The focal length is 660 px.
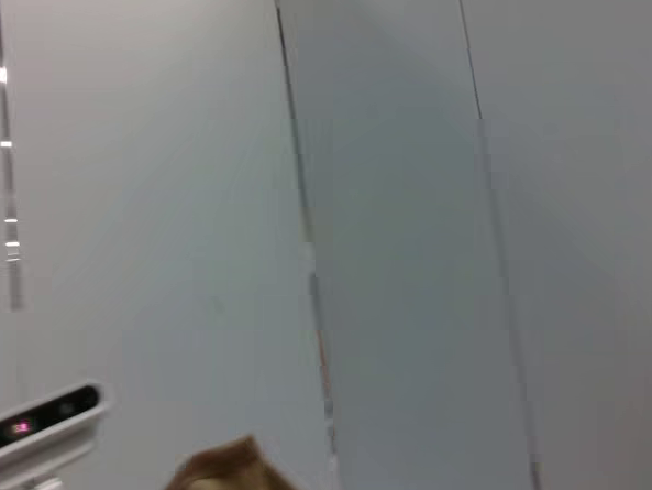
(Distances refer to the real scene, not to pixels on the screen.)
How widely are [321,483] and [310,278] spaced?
0.29 metres

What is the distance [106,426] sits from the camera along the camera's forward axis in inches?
32.97

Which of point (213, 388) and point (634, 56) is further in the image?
point (213, 388)

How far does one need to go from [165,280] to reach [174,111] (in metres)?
0.24

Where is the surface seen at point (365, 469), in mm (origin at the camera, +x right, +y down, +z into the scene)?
(54, 306, 913)

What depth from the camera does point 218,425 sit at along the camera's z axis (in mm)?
901

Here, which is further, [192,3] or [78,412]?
[192,3]

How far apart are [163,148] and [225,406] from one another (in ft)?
1.20

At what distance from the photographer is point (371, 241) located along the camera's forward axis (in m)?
0.86

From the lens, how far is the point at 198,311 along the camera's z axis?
2.993ft

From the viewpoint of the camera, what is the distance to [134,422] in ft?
2.80

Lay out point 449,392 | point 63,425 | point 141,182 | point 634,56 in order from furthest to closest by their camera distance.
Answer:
point 141,182, point 449,392, point 634,56, point 63,425

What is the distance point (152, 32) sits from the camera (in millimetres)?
946

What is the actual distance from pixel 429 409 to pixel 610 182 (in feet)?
1.18

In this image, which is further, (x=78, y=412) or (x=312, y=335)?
(x=312, y=335)

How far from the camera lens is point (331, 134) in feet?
3.05

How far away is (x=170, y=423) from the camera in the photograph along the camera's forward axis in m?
0.87

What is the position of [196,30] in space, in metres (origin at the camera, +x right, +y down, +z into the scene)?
(-0.188, -0.312, 0.977)

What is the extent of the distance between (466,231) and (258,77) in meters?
0.47

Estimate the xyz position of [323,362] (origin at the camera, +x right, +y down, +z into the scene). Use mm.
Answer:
(-3, 174, 985)

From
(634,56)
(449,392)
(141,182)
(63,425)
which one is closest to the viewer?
(63,425)

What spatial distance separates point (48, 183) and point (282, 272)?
33.2cm

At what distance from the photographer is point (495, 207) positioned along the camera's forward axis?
650 millimetres
